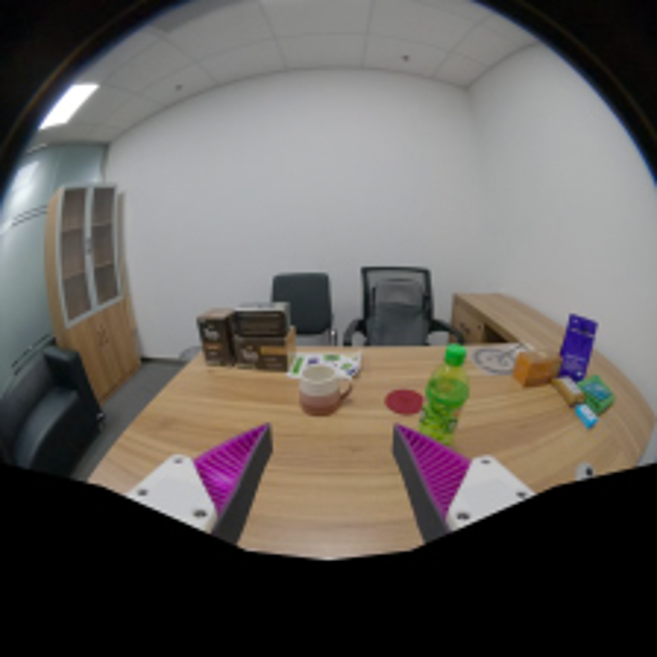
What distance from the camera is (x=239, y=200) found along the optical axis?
1646mm

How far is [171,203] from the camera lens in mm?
1643

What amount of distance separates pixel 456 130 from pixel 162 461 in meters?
2.413

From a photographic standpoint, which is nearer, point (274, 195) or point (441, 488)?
point (441, 488)

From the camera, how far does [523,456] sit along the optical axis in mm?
317

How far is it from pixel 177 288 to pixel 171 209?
693mm

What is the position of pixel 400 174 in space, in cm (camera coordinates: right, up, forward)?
(49.7, 108.0, 153.3)

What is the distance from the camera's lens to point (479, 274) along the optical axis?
5.704 feet

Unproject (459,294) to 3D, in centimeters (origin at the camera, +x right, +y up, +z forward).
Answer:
(79.1, 19.8, 142.7)

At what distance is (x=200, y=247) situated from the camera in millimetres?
1777

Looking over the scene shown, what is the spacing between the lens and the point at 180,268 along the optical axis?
1837 mm

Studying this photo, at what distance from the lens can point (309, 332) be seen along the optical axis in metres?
1.614

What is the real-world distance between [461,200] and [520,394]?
162.2 cm

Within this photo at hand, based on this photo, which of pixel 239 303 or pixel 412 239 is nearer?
pixel 412 239

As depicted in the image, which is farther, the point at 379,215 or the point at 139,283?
the point at 139,283

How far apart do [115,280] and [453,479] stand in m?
2.738

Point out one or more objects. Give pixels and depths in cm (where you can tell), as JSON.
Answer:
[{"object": "green bottle", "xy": [447, 391], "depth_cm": 31.7}, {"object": "wooden table", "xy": [324, 464], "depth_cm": 37.6}, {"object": "wooden shelf", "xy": [95, 288]}, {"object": "white cup", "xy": [324, 385], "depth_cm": 47.4}, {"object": "purple packet", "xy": [579, 344]}]

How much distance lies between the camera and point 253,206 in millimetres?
1663
